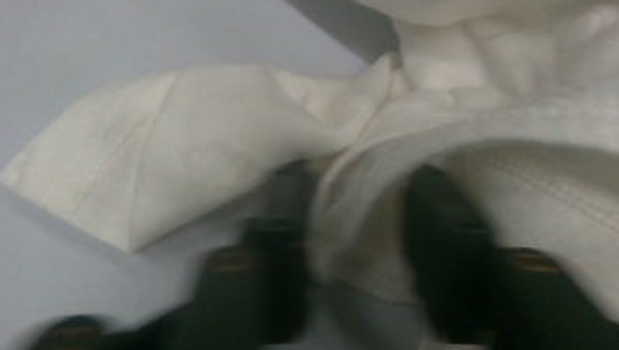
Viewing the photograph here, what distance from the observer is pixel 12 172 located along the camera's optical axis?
111 millimetres

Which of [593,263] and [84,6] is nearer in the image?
[593,263]

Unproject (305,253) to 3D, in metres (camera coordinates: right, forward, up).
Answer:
(-0.001, 0.074, -0.014)

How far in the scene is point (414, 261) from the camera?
0.086 metres

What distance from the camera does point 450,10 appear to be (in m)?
0.112

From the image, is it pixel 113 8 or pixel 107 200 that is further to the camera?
pixel 113 8

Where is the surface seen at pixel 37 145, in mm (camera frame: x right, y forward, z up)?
(-66, 101, 7)

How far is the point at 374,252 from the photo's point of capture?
9.4cm

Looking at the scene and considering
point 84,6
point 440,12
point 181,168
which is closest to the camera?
point 181,168

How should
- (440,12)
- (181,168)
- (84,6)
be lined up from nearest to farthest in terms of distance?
1. (181,168)
2. (440,12)
3. (84,6)

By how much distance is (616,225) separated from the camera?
90 millimetres

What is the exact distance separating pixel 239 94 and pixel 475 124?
5.3 centimetres

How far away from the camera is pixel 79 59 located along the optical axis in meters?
0.131

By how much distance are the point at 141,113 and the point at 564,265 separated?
0.089 meters

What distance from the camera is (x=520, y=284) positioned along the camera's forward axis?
0.064 metres

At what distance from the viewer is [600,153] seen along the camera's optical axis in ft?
0.283

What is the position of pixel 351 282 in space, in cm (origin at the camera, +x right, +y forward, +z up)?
(0.9, 9.2, -2.4)

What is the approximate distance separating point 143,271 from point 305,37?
9.6 cm

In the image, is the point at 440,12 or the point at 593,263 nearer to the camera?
the point at 593,263

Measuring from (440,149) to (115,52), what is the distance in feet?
0.349

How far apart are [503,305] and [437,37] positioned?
0.271 feet

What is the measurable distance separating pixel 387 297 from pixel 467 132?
4.1 centimetres

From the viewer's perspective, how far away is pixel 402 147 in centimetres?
9.3
